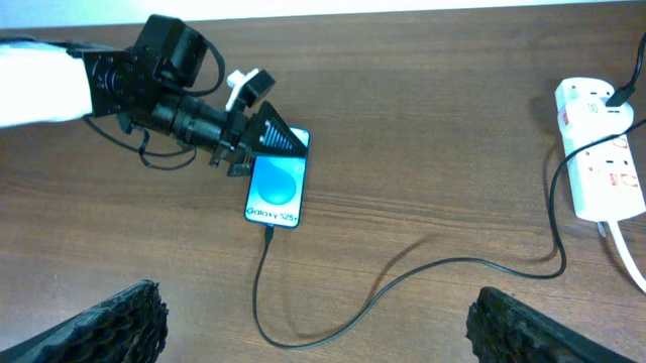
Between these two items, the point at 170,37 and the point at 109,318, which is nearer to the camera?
the point at 109,318

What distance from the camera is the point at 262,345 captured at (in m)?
0.398

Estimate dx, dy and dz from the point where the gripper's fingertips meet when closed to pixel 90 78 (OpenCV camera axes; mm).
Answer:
(-200, -124, 188)

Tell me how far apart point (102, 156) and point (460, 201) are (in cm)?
59.5

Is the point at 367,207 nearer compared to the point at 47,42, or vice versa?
the point at 47,42

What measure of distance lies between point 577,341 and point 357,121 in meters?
0.476

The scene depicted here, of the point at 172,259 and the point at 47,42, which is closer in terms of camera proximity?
the point at 47,42

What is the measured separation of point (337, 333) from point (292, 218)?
15.7 cm

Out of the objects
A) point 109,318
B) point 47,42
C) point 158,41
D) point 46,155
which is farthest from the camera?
point 46,155

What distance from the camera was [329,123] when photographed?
1.734 ft

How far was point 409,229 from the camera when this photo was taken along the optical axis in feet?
1.417

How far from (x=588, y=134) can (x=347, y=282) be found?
1.178ft

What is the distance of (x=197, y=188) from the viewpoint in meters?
0.514

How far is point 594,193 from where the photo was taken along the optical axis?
0.390 metres

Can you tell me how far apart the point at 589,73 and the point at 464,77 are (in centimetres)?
18.0

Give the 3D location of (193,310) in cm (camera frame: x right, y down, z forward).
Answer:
(-16.7, 17.1, 43.0)

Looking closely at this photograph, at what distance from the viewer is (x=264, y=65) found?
24.14 inches

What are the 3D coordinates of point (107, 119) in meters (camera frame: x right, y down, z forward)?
(-0.403, -0.116, 0.616)

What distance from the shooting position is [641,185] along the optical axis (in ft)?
1.348

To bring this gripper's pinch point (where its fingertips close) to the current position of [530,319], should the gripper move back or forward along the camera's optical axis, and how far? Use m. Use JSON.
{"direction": "back", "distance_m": 0.023}

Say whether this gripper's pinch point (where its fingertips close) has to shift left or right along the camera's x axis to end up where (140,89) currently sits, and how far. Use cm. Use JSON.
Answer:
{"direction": "left", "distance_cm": 17.9}

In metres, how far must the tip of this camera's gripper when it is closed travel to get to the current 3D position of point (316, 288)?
0.339

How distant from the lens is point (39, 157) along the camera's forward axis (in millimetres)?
599

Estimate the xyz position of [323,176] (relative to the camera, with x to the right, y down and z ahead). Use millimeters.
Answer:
(5, -5, 488)

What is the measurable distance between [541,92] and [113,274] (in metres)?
0.691

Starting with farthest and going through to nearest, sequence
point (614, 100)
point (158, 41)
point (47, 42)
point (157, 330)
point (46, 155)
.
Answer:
point (46, 155)
point (614, 100)
point (158, 41)
point (47, 42)
point (157, 330)

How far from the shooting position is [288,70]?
1.961ft
